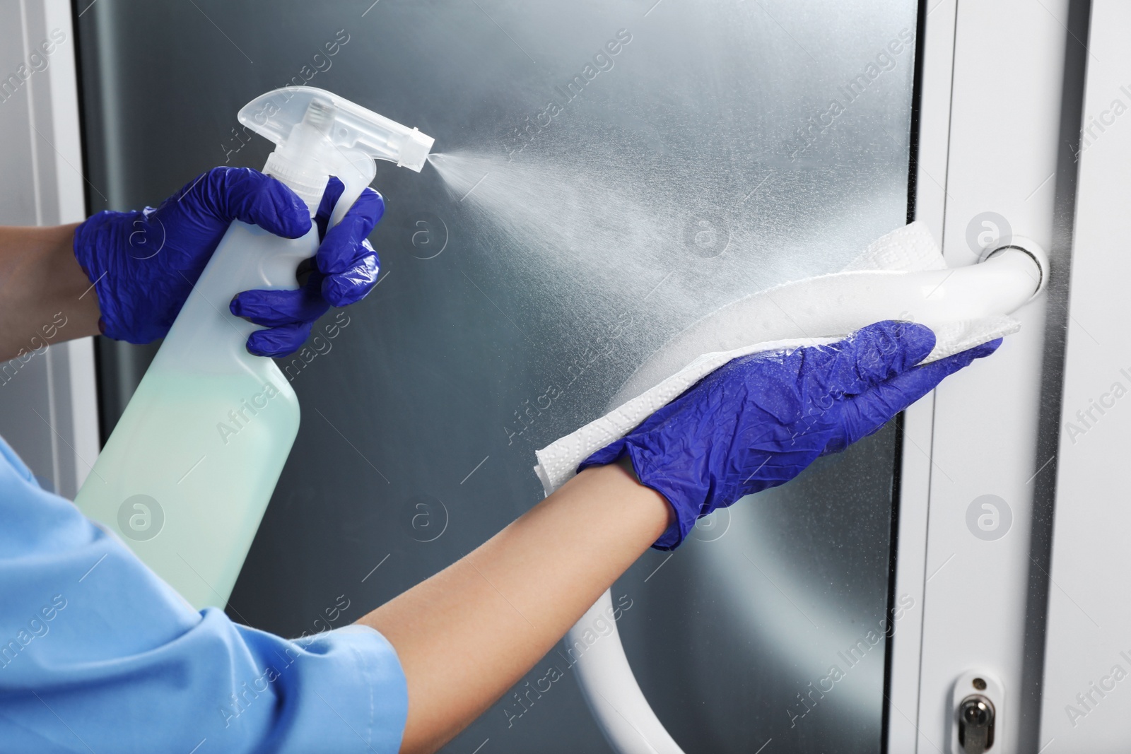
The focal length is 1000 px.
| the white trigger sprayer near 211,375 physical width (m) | 0.07 |
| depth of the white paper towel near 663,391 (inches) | 19 |
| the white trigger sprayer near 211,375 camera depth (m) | 0.51 |
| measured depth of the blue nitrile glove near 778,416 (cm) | 48 |
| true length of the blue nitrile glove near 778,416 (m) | 0.21 |
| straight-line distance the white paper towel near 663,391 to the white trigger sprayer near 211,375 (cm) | 23 |
